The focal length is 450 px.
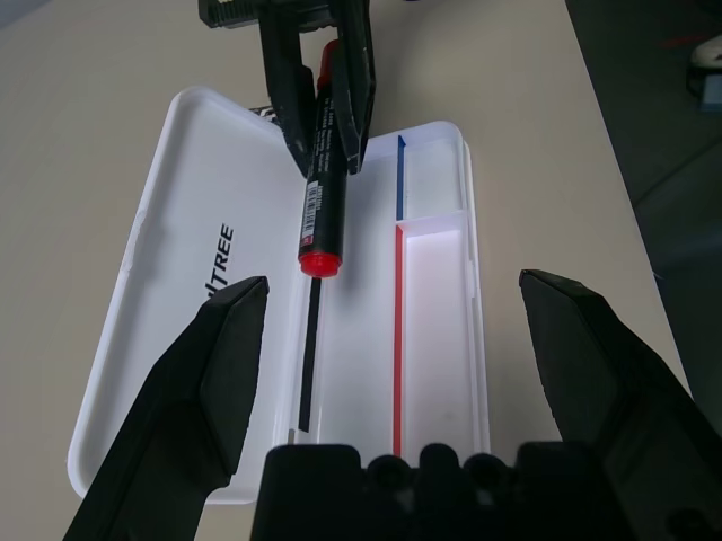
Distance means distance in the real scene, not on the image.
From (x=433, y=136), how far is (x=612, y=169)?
95 millimetres

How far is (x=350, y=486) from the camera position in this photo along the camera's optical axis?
6.0 centimetres

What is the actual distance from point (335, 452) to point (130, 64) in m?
0.50

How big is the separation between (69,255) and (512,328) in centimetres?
34.0

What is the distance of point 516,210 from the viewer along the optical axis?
0.739 ft

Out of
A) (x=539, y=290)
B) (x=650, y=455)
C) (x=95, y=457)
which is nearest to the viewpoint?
(x=650, y=455)

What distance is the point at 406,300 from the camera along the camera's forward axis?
0.22 metres

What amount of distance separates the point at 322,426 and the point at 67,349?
0.21m

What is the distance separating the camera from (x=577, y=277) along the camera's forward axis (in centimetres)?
19.9

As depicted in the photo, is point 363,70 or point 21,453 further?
point 21,453

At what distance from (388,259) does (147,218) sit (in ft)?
0.38

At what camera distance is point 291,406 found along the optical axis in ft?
0.69

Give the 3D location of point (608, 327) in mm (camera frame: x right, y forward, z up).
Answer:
(48, 85, -11)

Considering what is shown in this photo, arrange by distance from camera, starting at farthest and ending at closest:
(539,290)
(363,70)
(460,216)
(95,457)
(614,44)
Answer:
(614,44), (460,216), (363,70), (95,457), (539,290)

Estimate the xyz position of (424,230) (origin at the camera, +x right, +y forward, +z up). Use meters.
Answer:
(0.034, 0.234, 0.022)

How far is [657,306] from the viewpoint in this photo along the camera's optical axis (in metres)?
0.18

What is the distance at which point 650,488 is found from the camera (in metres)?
0.07

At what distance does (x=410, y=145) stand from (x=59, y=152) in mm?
362

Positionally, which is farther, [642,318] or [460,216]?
[460,216]

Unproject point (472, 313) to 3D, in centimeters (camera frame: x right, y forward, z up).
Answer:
(5.1, 20.4, -1.9)

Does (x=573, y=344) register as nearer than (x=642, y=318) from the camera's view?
Yes

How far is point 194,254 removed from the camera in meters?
0.21

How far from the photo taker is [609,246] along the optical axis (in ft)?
0.65
